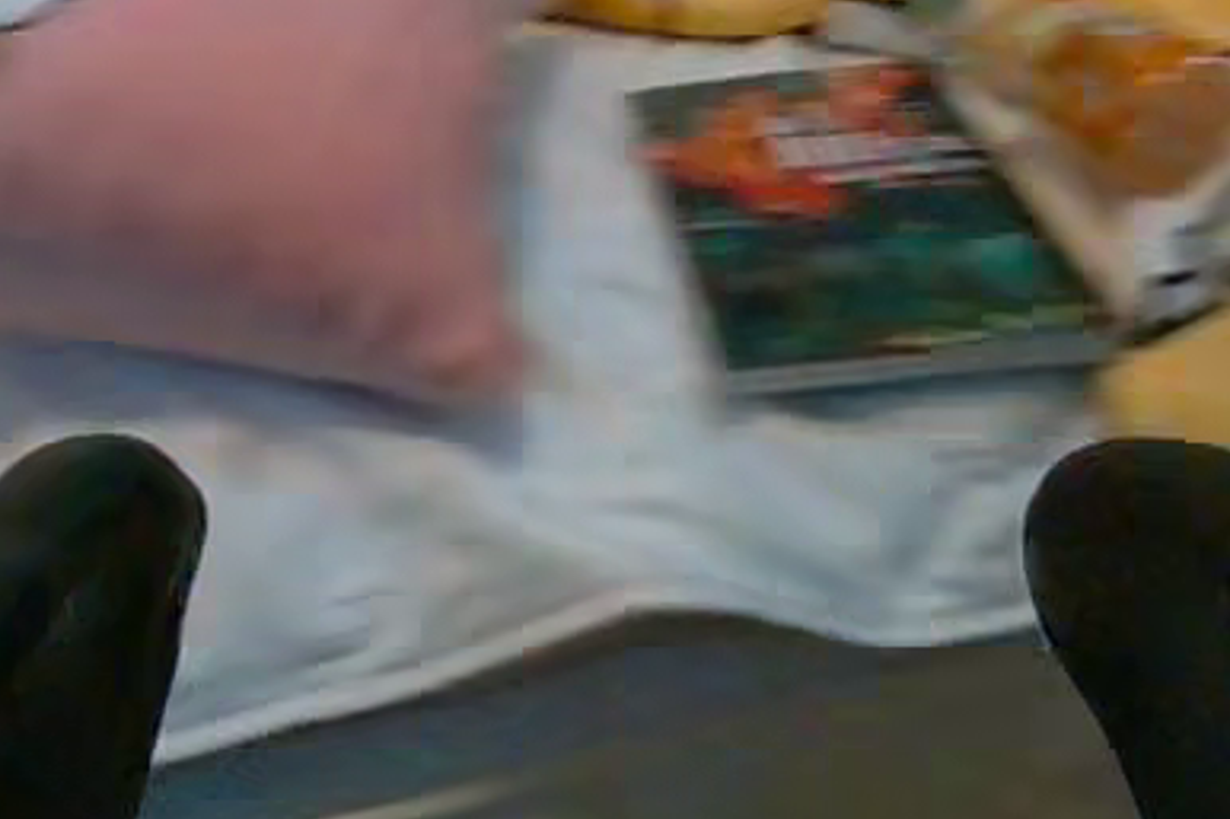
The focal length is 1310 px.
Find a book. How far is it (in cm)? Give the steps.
Position in the image: (861, 227)
Endpoints: (689, 267), (1016, 194)
Span in the image = sqrt((1016 - 689)**2 + (267 - 194)**2) = 335 px
Physical span ~ 12.9 cm
Distance from the camera = focal length * physical span / span in the image = 1310 * 12.9 / 335 = 50.4 cm
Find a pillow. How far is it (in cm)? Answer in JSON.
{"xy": [109, 94], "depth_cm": 37.0}
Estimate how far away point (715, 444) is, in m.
0.416
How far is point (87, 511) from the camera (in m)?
0.086
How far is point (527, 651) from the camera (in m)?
0.370
